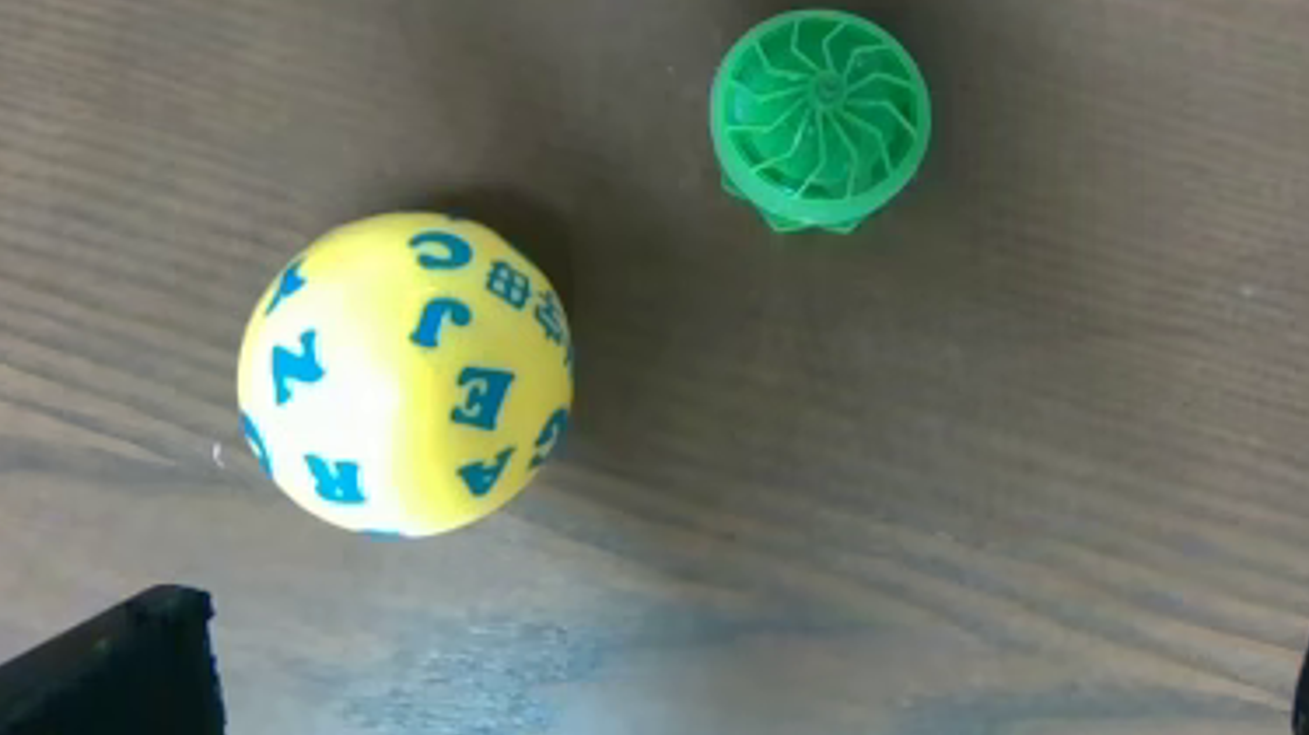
greater camera distance (the green toy at [817, 89], the yellow ball at [404, 358]): The green toy
width of the green toy at [817, 89] in scene: 5.0 cm
the yellow ball at [404, 358] breadth: 6.2 cm
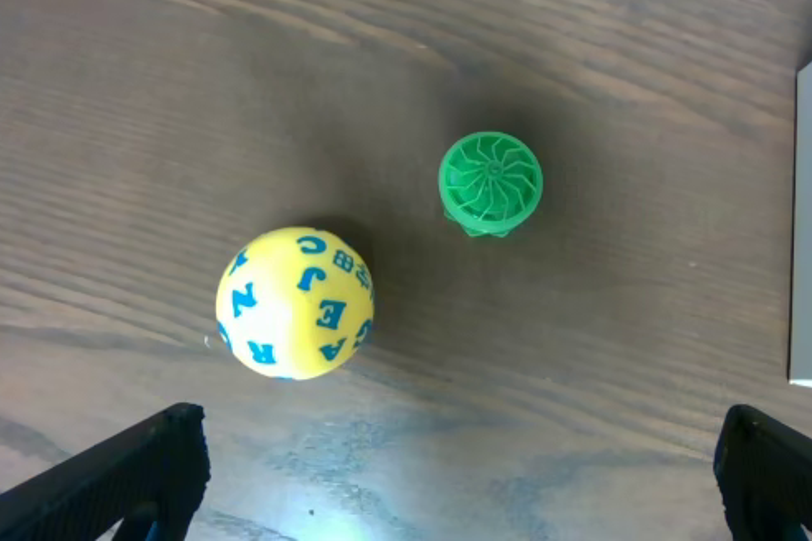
greater camera distance (the green toy at [489, 169], the yellow ball at [294, 296]): The green toy
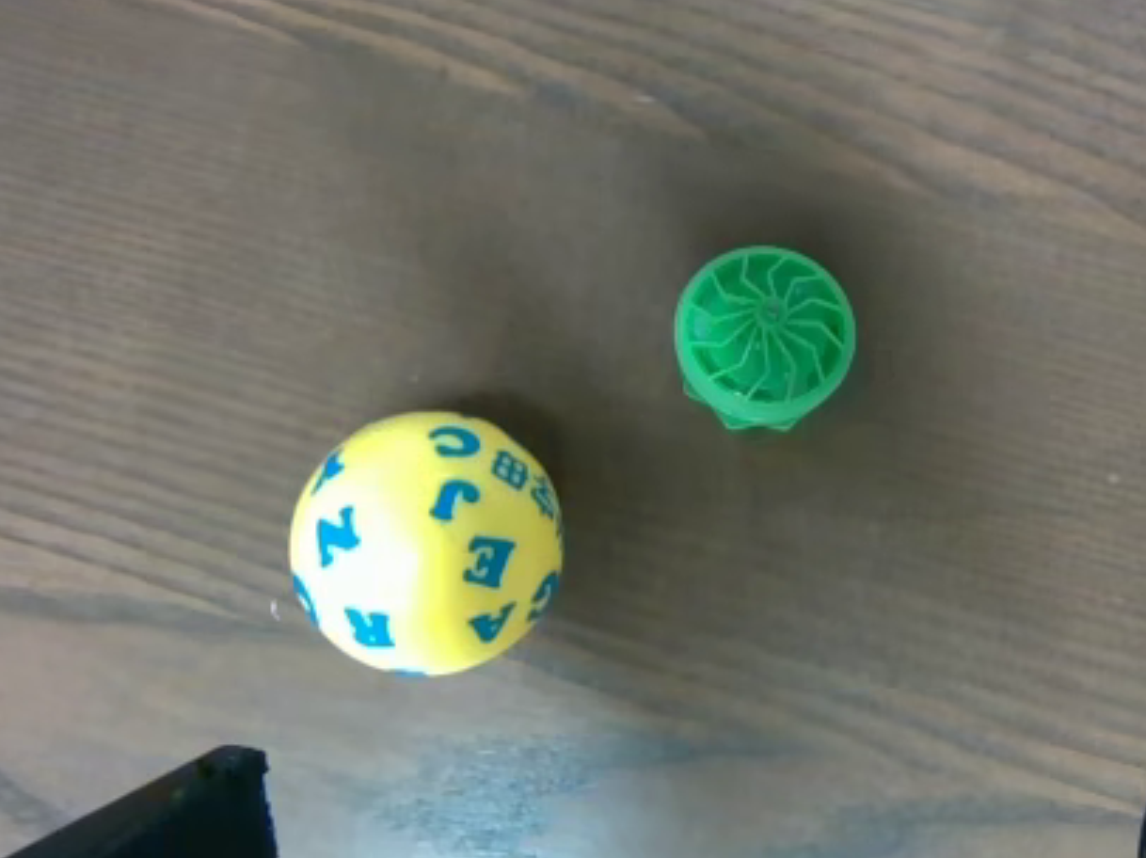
greater camera distance (the green toy at [766, 337], the yellow ball at [427, 517]): The green toy
